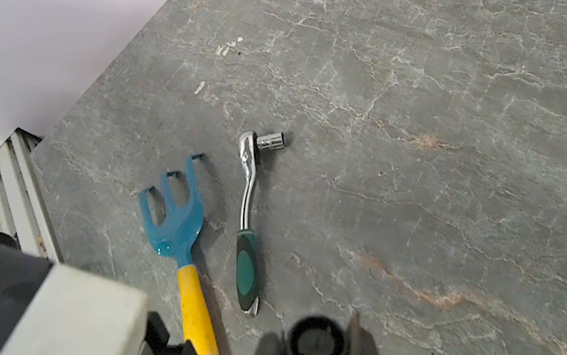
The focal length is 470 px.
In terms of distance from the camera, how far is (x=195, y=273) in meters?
0.436

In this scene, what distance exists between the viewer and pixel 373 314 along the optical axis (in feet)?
1.191

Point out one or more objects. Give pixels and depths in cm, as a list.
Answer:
- yellow handle (197, 318): 41.4 cm
- green-handled ratchet wrench (250, 225): 44.1 cm
- black pen cap (315, 346): 9.1 cm

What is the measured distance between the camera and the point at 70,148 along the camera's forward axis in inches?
24.07

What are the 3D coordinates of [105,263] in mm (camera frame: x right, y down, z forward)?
(-181, 76, 516)

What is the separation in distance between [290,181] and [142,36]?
12.69 inches

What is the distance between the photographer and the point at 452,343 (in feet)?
1.086

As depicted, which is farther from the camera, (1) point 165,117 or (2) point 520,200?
(1) point 165,117

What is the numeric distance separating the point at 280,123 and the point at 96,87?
308mm

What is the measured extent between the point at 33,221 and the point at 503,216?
524 mm

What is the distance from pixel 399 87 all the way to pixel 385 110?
2.4cm

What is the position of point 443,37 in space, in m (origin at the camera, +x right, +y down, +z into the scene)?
(0.145, -0.119, 0.400)

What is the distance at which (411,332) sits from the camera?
347mm

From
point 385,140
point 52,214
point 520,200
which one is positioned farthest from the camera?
point 52,214

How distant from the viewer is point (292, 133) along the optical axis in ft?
1.474

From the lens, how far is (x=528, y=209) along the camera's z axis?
32.8 centimetres

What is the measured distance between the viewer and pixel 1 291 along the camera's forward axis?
0.322 feet

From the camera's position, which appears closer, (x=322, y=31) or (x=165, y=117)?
(x=322, y=31)
